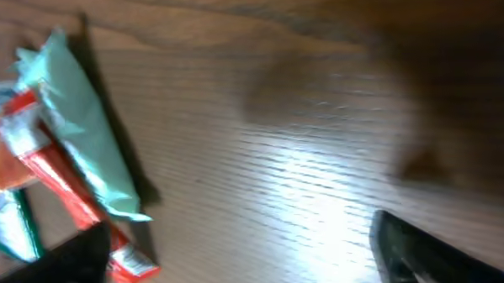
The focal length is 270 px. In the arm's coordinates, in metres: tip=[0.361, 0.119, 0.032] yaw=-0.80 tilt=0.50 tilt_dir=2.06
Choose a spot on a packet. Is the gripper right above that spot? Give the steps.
Packet: pixel (25, 134)
Going straight down, the gripper lands at: (280, 187)
Offset right in the image ≈ -0.133 m
Offset up in the image ≈ 0.019 m
Image right, in the arm's axes = (cos(yaw), sin(yaw)) = (cos(-0.80), sin(-0.80)) = (0.697, -0.717)
Image up, in the arm's axes = (-sin(yaw), cos(yaw)) = (0.717, 0.697)
Move = offset right × image right + offset up × image up = -0.133 × (0.697, -0.717) + 0.019 × (0.717, 0.697) = (-0.079, 0.109) m
New position = tip + move = (0.361, 0.119) + (-0.079, 0.109) = (0.282, 0.228) m
Length of the move = √((-0.079)² + 0.109²) = 0.135 m
Lined up (within 0.02 m)? 0.135 ≥ 0.02, so no
